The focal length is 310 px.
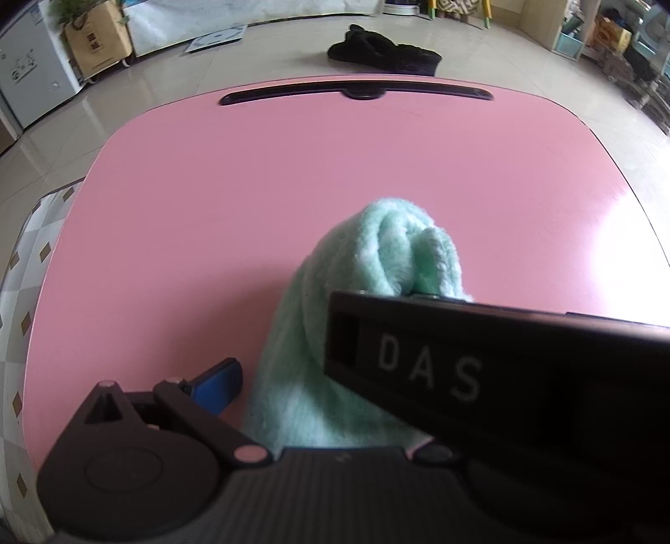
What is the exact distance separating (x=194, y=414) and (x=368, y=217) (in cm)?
8.6

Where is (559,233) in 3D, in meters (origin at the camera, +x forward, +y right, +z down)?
(0.190, 0.162, -0.041)

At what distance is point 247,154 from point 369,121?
0.11 m

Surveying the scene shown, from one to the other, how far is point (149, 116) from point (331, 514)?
39.2cm

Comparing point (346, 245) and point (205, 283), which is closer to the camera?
point (346, 245)

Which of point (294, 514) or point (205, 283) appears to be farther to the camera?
point (205, 283)

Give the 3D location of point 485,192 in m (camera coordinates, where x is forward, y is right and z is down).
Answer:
(0.204, 0.105, -0.071)

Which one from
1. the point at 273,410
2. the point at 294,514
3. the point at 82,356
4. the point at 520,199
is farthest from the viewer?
the point at 520,199

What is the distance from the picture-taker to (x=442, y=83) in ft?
0.90

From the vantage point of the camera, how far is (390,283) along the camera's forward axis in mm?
103

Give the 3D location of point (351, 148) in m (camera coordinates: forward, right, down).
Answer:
(0.222, 0.007, -0.108)

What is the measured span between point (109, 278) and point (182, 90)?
93.1 centimetres

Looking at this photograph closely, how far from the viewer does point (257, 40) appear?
920 millimetres

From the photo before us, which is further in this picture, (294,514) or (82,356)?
(82,356)

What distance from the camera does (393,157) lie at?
0.22m

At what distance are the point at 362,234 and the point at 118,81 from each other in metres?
1.58

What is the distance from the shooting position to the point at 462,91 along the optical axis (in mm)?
267

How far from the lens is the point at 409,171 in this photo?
211 millimetres

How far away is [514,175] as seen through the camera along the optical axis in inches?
8.39

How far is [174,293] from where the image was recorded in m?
0.17

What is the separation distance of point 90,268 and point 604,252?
15.93 inches

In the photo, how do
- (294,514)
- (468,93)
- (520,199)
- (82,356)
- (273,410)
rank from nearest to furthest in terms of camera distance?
(294,514), (273,410), (82,356), (520,199), (468,93)

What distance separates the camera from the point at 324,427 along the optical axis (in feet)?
0.35
